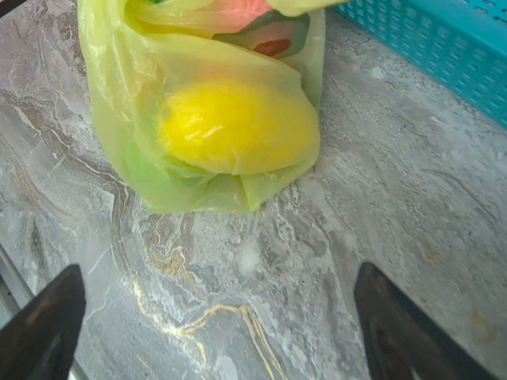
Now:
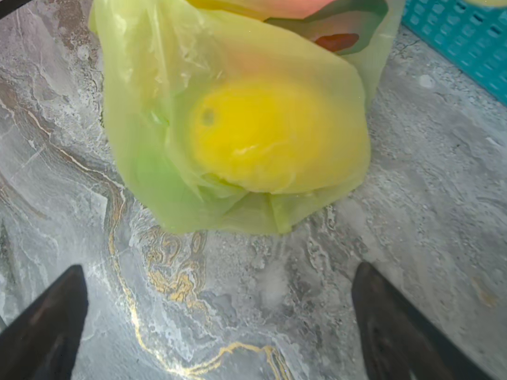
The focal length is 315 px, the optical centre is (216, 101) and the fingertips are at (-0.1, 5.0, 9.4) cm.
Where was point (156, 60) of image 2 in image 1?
[119, 74]
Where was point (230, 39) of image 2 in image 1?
[170, 54]
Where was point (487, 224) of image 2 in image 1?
[430, 192]
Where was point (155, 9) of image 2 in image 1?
[113, 38]
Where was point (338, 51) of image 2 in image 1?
[275, 55]
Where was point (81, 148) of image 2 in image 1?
[93, 156]
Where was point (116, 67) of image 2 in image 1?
[94, 82]
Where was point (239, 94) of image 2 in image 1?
[182, 93]
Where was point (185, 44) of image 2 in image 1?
[138, 60]
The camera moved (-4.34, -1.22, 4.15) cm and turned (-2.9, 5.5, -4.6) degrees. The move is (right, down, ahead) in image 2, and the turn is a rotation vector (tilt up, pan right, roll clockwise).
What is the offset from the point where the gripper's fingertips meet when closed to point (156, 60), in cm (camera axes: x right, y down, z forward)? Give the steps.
In image 1: (119, 74)
Lens distortion: small
Corrected for the turn = (119, 74) rotated by (2.9, -5.5, 4.6) degrees = (87, 47)
Parallax in x = 87 - 156 = -69 px
Pixels from centre = 87 - 216 = -129 px
Depth = (focal length × move right - pixels from centre × move ahead) / parallax = (315 × (-4.34) - (-129) × 4.15) / (-69) = (-1367.1 - (-535.35)) / (-69) = -831.75 / (-69) = 12.1 cm
Right of the camera = (x - centre x) × depth / focal length = (156 - 216) × 12.1 / 315 = -2.3 cm
Down from the camera = (y - centre y) × depth / focal length = (60 - 101) × 12.1 / 315 = -1.6 cm
From the fingertips = (right, down, depth) - fingertips = (-2.3, -1.6, 12.1) - (-0.1, 5.0, 9.4) = (-2.2, -6.6, 2.7) cm
Is that point where the fingertips would close? no
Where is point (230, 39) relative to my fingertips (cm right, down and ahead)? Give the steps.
In image 1: (170, 54)
Lens distortion: small
Corrected for the turn = (170, 54) rotated by (2.9, -5.5, 4.6) degrees = (143, 32)
Parallax in x = 143 - 230 = -87 px
Pixels from centre = 143 - 216 = -73 px
Depth = (focal length × move right - pixels from centre × move ahead) / parallax = (315 × (-4.34) - (-73) × 4.15) / (-87) = (-1367.1 - (-302.95)) / (-87) = -1064.15 / (-87) = 12.2 cm
Right of the camera = (x - centre x) × depth / focal length = (230 - 216) × 12.2 / 315 = 0.5 cm
Down from the camera = (y - centre y) × depth / focal length = (39 - 101) × 12.2 / 315 = -2.4 cm
From the fingertips = (right, down, depth) - fingertips = (0.5, -2.4, 12.2) - (-0.1, 5.0, 9.4) = (0.6, -7.4, 2.8) cm
Is that point where the fingertips would close? no
